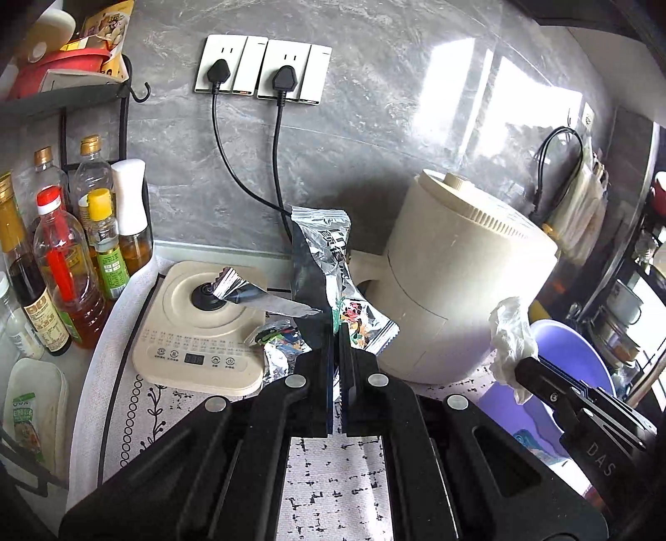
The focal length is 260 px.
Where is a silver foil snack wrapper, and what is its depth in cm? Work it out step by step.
Location: (324, 228)
Edges: (312, 208), (377, 354)
Apparent size = sqrt((377 - 312)^2 + (354 - 208)^2) = 160 px
Actual size ≈ 10.1 cm
Distance = focal length * actual size / apparent size = 260 * 10.1 / 160 = 16.4 cm
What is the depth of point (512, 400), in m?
0.192
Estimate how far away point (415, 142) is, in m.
0.354
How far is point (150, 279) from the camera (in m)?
0.340
